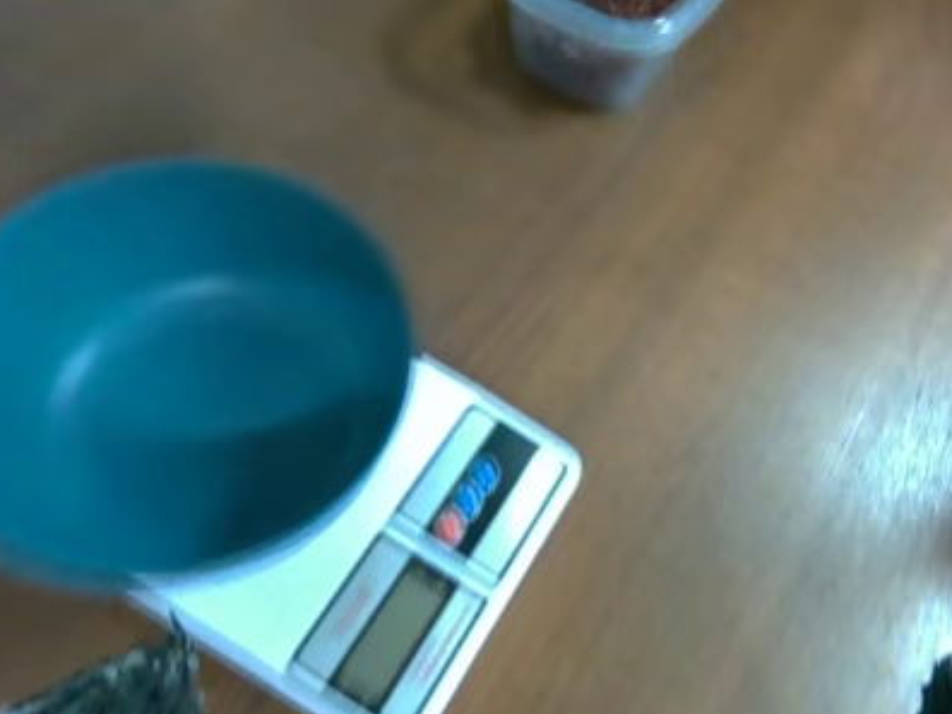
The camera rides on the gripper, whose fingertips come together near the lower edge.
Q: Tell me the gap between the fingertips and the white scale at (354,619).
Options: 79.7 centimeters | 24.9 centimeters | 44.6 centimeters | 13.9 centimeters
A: 24.9 centimeters
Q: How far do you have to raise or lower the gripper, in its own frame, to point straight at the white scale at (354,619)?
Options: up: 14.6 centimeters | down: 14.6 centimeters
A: down: 14.6 centimeters
